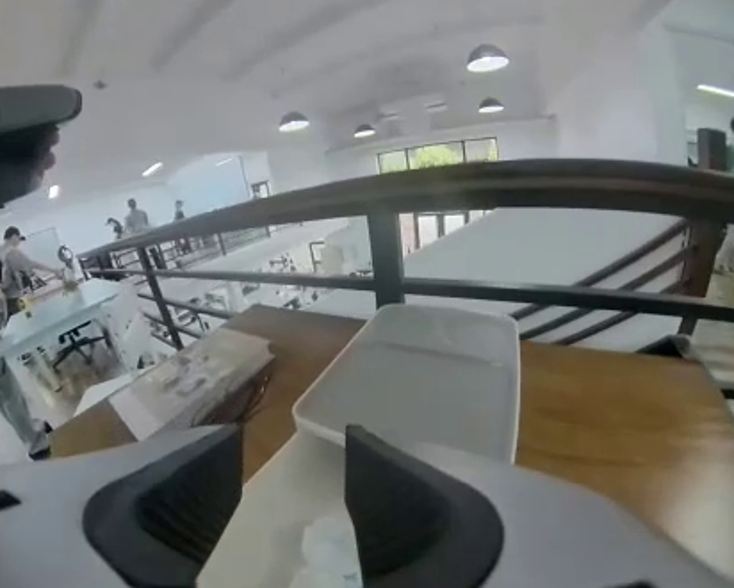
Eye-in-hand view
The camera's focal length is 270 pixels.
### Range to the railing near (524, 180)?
0.414 metres

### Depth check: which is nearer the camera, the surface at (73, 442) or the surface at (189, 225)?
the surface at (73, 442)

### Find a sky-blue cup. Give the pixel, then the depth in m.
not in this picture

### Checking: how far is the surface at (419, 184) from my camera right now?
0.491 metres

